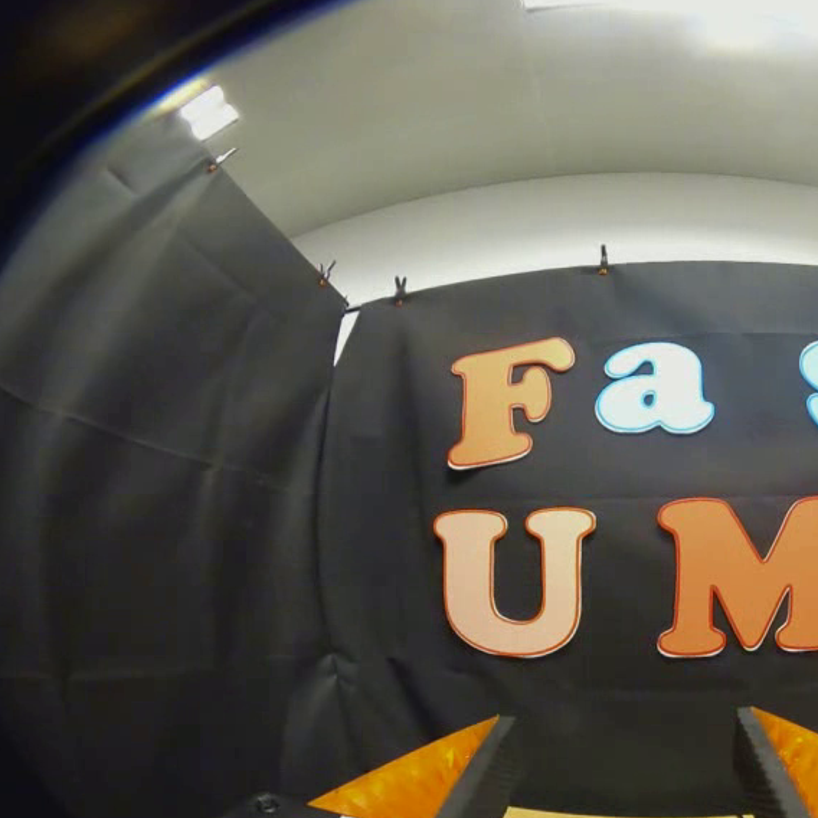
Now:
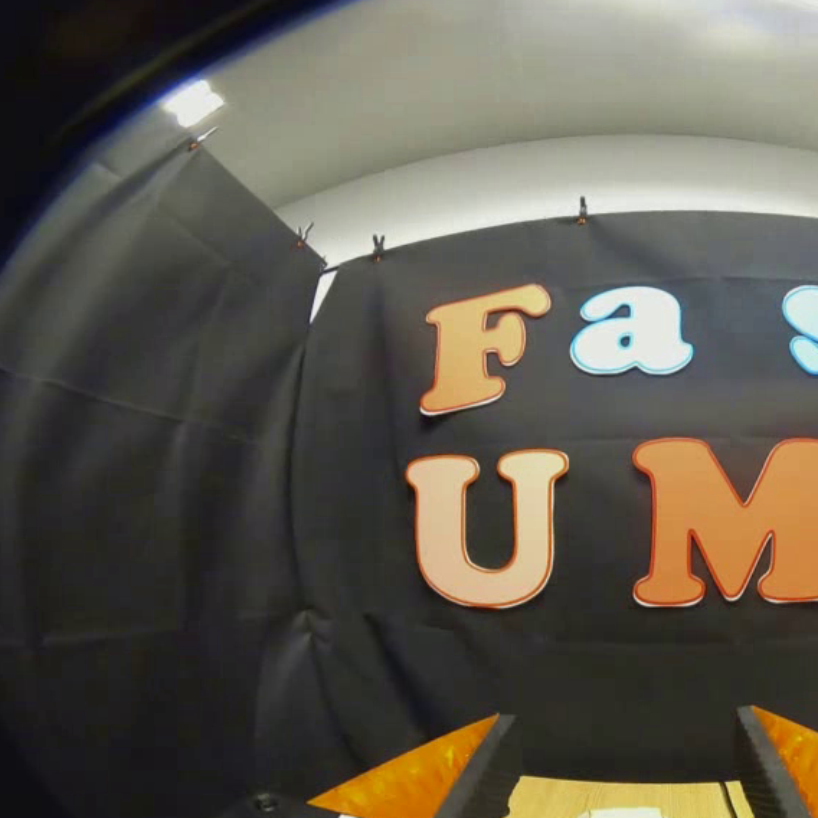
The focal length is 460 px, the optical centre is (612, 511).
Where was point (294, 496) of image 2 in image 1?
[321, 542]
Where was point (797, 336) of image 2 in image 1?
[813, 393]
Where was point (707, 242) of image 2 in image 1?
[726, 295]
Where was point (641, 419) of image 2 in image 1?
[664, 478]
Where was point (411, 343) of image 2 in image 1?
[436, 392]
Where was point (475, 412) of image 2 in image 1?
[503, 468]
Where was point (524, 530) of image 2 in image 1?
[552, 585]
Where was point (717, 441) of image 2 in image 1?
[738, 500]
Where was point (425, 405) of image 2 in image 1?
[453, 459]
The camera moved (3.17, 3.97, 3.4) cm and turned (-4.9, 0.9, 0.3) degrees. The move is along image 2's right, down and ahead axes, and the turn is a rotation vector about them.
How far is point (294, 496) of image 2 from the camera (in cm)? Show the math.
Same point in image 1: (321, 542)
Lens distortion: too large to triangulate
Depth ≈ 74.7 cm
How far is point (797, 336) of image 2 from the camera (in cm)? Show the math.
Same point in image 1: (813, 393)
Lens distortion: too large to triangulate
Depth ≈ 76.0 cm
